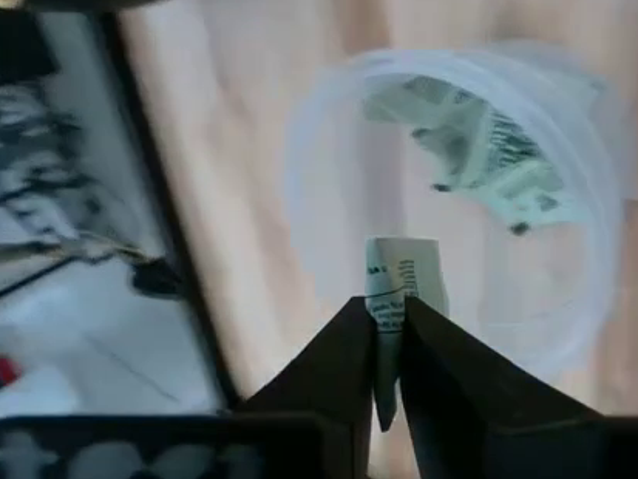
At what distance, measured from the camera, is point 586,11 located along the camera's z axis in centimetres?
16.2

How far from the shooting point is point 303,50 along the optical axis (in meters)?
0.254

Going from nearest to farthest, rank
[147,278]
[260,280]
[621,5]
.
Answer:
1. [621,5]
2. [260,280]
3. [147,278]

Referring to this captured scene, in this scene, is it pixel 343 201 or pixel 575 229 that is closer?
pixel 575 229

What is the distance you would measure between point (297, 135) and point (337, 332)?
0.714ft

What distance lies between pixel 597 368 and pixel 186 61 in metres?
0.295

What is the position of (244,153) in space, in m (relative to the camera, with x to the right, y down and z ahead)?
(-0.048, -0.056, 0.331)

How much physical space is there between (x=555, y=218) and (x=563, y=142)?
0.099 metres

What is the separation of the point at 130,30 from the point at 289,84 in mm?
155

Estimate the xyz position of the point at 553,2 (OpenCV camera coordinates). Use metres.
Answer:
(0.082, -0.082, 0.168)

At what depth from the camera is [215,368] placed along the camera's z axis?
516 mm

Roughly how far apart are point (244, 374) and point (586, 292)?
1.204 ft

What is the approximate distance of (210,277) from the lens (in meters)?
0.453

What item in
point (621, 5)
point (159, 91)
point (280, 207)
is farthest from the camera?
point (159, 91)

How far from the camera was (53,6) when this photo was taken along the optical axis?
21.2 cm

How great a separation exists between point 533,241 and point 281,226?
0.569 ft

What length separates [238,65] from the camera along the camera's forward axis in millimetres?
295

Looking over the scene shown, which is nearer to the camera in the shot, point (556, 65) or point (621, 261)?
point (556, 65)

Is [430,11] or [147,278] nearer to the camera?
[430,11]

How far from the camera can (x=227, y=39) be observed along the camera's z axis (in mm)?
290

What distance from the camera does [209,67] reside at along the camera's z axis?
31.3cm

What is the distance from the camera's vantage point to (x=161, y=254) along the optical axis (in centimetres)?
44.3

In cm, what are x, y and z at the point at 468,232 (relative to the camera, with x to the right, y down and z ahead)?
(7.3, -0.3, 23.8)
